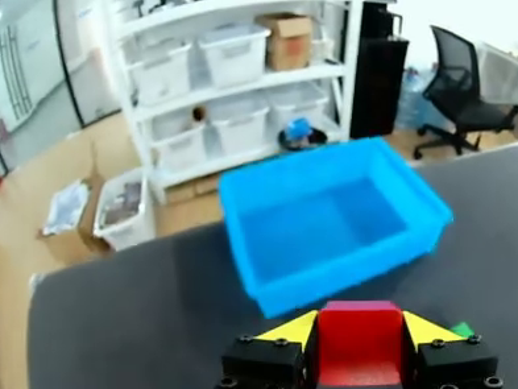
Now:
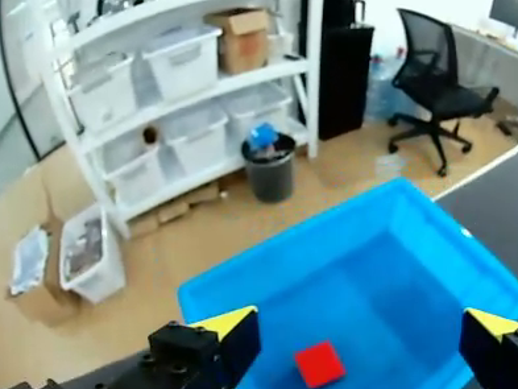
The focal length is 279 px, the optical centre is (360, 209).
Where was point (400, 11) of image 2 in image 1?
[432, 27]
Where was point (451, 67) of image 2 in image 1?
[474, 82]
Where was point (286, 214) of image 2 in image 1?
hidden
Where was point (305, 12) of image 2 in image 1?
[345, 22]
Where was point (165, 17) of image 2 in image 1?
[221, 14]
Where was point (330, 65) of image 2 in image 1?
[365, 72]
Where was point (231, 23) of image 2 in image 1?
[279, 26]
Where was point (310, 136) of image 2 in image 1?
[342, 135]
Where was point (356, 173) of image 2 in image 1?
hidden
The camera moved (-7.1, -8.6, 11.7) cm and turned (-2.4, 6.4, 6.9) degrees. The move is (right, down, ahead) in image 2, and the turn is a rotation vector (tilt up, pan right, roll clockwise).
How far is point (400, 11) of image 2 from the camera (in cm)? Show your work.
Match in image 1: (432, 27)
Lens distortion: too large to triangulate
Depth: about 117.7 cm
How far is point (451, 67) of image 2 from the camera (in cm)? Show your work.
Match in image 1: (474, 82)
Lens distortion: too large to triangulate
Depth: about 113.3 cm
